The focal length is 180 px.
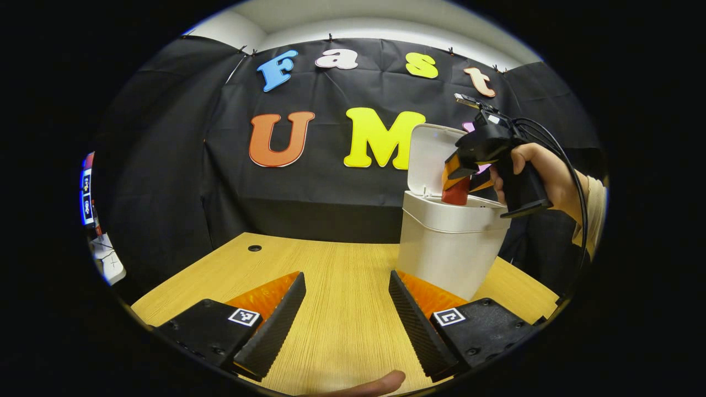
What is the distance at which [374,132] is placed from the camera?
0.674m

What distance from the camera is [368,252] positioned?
24.80 inches

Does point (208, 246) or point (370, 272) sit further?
point (208, 246)

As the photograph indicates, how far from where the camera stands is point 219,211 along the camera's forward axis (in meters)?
0.655

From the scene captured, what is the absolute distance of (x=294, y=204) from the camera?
0.688 m

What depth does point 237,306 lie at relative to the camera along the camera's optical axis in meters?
0.070

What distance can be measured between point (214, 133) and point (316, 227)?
729mm

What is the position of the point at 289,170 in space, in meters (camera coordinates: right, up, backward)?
(-0.255, 0.140, -0.669)

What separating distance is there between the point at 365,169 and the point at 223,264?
650 mm

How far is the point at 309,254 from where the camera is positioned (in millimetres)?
575

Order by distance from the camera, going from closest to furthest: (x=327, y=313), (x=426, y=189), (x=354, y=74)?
(x=327, y=313)
(x=426, y=189)
(x=354, y=74)

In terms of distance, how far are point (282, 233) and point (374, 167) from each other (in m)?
0.494

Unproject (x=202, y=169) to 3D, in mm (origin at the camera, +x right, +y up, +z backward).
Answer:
(-721, 176, -605)

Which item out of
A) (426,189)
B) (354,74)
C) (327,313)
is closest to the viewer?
(327,313)

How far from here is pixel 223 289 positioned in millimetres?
296

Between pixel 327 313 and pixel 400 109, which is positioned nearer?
pixel 327 313

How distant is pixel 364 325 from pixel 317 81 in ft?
3.237

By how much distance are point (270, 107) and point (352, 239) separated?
0.761m

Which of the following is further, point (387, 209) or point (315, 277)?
point (387, 209)

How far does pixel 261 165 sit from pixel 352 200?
42.1cm

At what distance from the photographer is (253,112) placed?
61.6 cm

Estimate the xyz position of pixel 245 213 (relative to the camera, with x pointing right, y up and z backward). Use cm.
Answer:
(-47.7, -6.2, -68.1)

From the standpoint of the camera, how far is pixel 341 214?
0.709 metres
